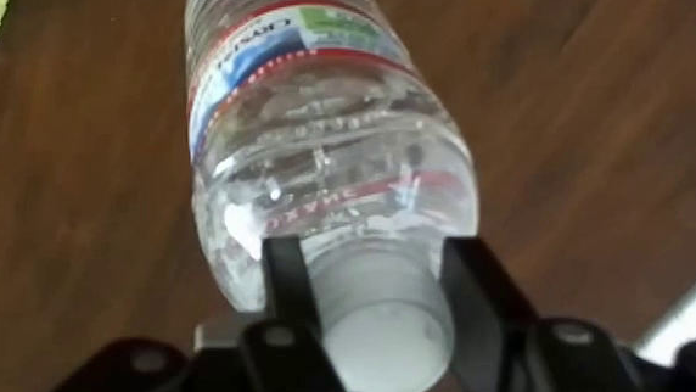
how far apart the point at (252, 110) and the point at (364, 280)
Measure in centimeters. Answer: Estimated: 5.8 centimeters.
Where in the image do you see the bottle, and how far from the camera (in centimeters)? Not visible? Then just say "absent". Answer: (318, 80), 20.3 centimeters
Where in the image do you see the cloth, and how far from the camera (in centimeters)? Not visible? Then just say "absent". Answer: absent
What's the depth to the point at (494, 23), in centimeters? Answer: I'd estimate 63.3 centimeters.
